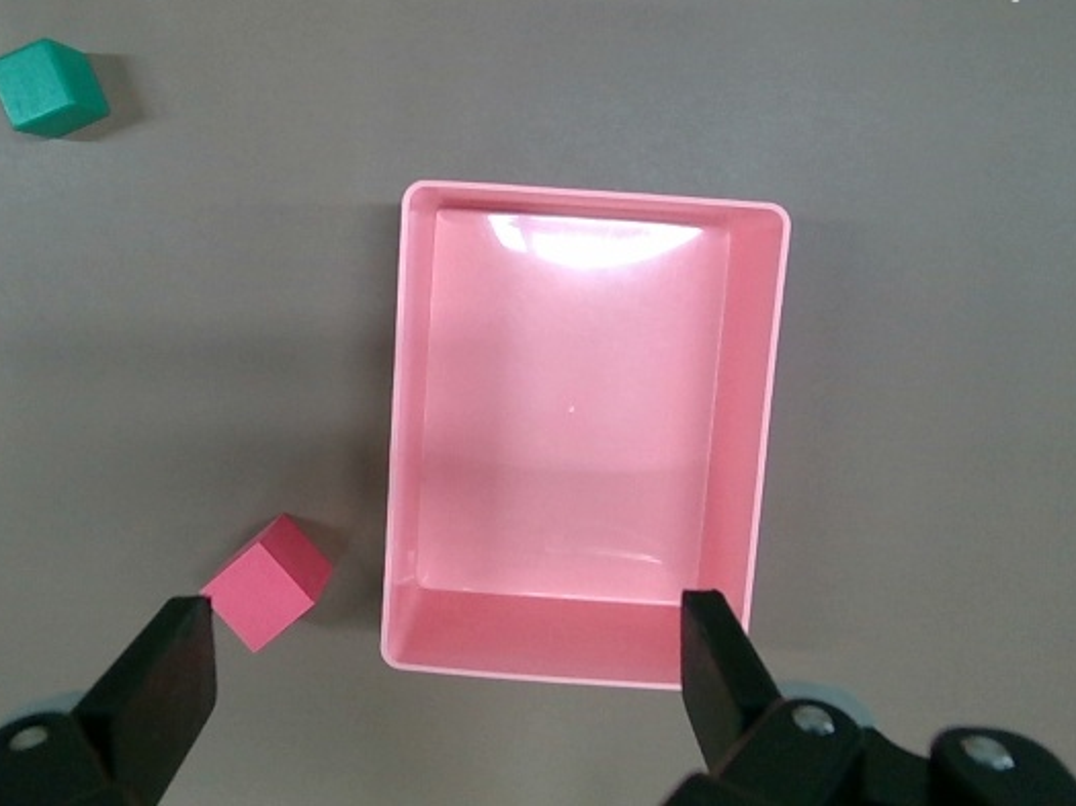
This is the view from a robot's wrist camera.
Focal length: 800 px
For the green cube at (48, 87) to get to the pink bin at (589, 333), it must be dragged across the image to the right.
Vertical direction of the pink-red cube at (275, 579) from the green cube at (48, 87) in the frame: down
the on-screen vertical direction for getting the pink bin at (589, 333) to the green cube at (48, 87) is up
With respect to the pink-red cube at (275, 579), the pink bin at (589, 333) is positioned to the right in the frame.
